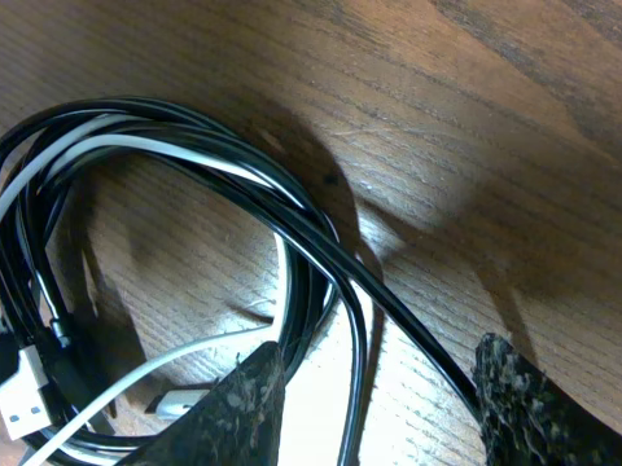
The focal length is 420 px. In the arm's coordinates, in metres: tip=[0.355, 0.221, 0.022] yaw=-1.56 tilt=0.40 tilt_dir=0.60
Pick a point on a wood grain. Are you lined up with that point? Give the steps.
Wood grain: at (534, 144)
Spot straight below the gripper: (395, 338)
Gap right in the image ≈ 0.037 m
Gap up in the image ≈ 0.056 m
Image right, in the arm's axes = (cos(yaw), sin(yaw)) = (cos(-1.56), sin(-1.56)) = (0.011, -1.000)
Image up, in the arm's axes = (-sin(yaw), cos(yaw)) = (1.000, 0.011)
Move = gap right * image right + gap up * image up = 0.037 * (0.011, -1.000) + 0.056 * (1.000, 0.011) = (0.056, -0.036) m
Target = tip + move = (0.355, 0.221) + (0.056, -0.036) = (0.411, 0.185) m
Distance to move = sqrt(0.056^2 + (-0.036)^2) = 0.067 m
Lined up (within 0.02 m)? 0.067 >= 0.02, so no
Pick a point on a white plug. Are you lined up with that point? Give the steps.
White plug: at (16, 396)
Spot straight below the gripper: (395, 338)
Gap right in the image ≈ -0.112 m
Gap up in the image ≈ -0.021 m
Image right, in the arm's axes = (cos(yaw), sin(yaw)) = (cos(-1.56), sin(-1.56)) = (0.011, -1.000)
Image up, in the arm's axes = (-sin(yaw), cos(yaw)) = (1.000, 0.011)
Move = gap right * image right + gap up * image up = -0.112 * (0.011, -1.000) + (-0.021) * (1.000, 0.011) = (-0.022, 0.112) m
Target = tip + move = (0.355, 0.221) + (-0.022, 0.112) = (0.333, 0.333) m
Distance to move = sqrt((-0.022)^2 + 0.112^2) = 0.114 m
Lined up (within 0.02 m)? 0.114 >= 0.02, so no
